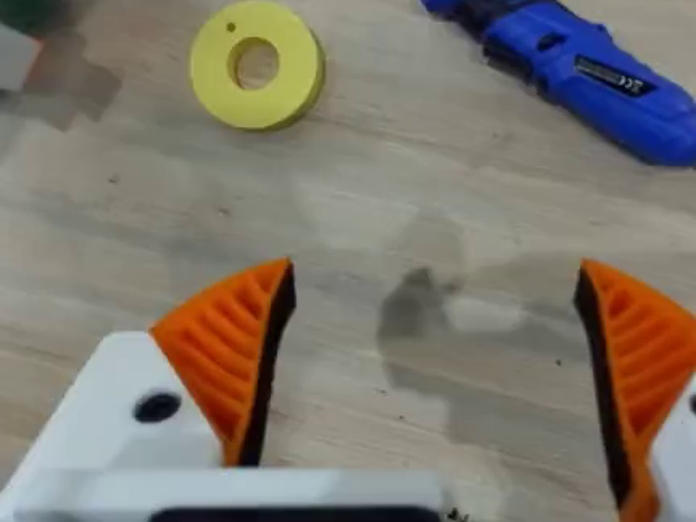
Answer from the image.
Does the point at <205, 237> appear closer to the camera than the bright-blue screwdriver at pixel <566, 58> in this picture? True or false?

false

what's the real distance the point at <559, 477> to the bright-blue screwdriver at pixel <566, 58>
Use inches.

~10.8 in

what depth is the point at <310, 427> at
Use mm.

~419 mm

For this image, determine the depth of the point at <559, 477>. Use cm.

~38.7 cm

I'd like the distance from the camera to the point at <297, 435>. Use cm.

~42.0 cm

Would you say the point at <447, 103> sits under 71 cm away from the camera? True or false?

true

